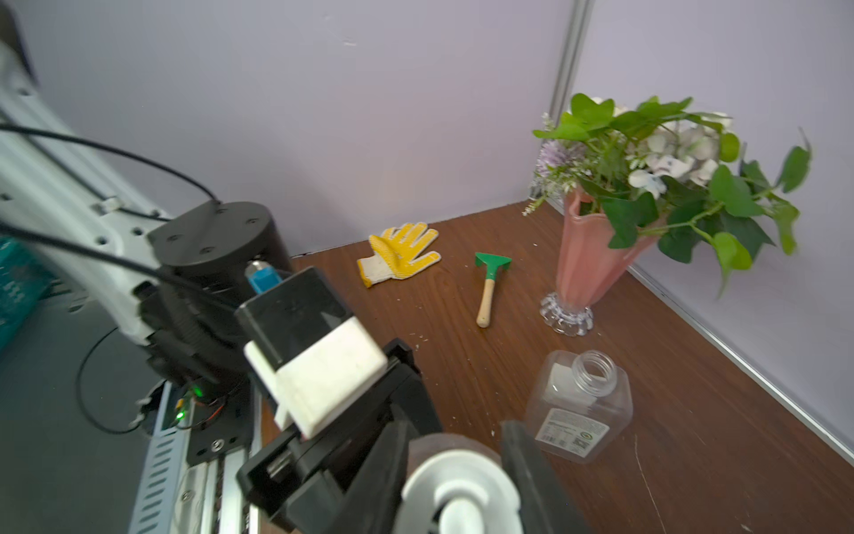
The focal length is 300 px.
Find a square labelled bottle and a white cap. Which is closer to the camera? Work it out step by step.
Square labelled bottle: pixel (579, 405), depth ≈ 30.5 cm
White cap: pixel (461, 484), depth ≈ 6.3 cm
Compare the depths: 6.3 < 30.5
Closer: white cap
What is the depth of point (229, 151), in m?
0.539
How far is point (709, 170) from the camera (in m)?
0.297
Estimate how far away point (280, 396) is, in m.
0.102
